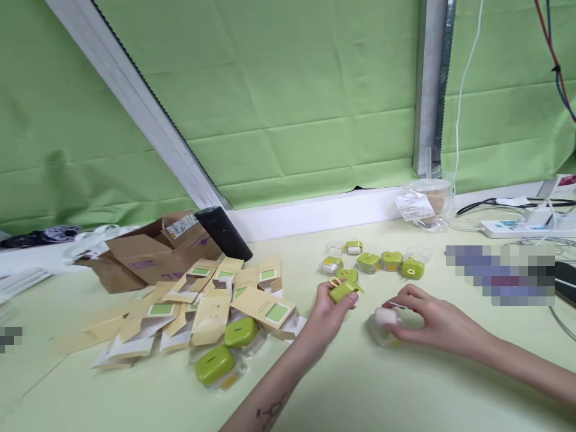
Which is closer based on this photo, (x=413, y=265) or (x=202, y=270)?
(x=413, y=265)

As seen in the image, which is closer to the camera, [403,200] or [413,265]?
[413,265]

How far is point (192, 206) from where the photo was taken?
789mm

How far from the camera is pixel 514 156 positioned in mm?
465

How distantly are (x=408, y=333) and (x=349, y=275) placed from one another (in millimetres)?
167

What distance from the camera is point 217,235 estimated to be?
558mm

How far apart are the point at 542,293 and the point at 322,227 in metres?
0.519

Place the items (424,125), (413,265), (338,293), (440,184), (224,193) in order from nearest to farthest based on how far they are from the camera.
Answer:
1. (338,293)
2. (413,265)
3. (440,184)
4. (424,125)
5. (224,193)

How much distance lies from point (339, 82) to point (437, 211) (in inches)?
20.90

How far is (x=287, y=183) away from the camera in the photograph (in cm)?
69.9

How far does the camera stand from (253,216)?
66.0 centimetres

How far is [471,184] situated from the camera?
1.724 ft

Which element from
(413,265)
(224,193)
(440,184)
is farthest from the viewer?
(224,193)

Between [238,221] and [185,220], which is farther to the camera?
[238,221]

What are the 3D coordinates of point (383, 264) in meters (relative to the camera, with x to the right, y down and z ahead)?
(0.216, 0.150, 0.407)

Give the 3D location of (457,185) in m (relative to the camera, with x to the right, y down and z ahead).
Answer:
(0.563, -0.136, 0.538)

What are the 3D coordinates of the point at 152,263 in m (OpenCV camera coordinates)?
(-0.332, 0.160, 0.576)

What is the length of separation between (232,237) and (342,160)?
46.9cm

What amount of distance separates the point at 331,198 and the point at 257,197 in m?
0.298

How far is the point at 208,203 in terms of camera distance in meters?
0.720

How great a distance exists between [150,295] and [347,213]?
532 mm

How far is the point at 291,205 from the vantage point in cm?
61.2

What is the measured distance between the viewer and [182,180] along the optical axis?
685 millimetres
